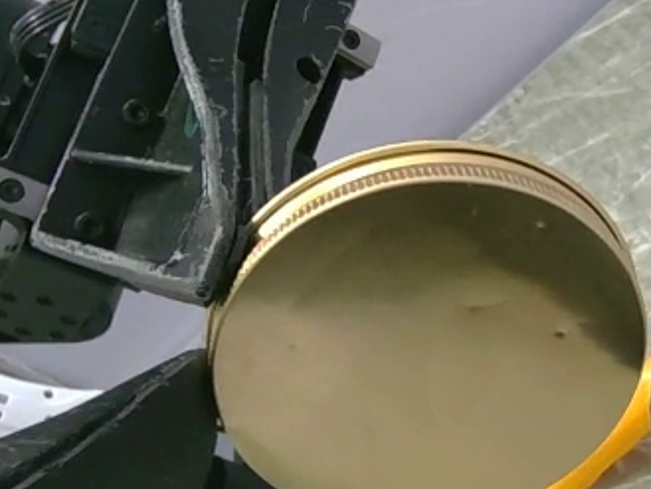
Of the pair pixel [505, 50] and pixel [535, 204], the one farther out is pixel [505, 50].
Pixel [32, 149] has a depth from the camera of 21 centimetres.
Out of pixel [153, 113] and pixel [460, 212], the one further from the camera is pixel [153, 113].
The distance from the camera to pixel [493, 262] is 13 centimetres.
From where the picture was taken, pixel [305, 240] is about 13 centimetres away.
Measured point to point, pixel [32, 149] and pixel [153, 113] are 3 centimetres apart.
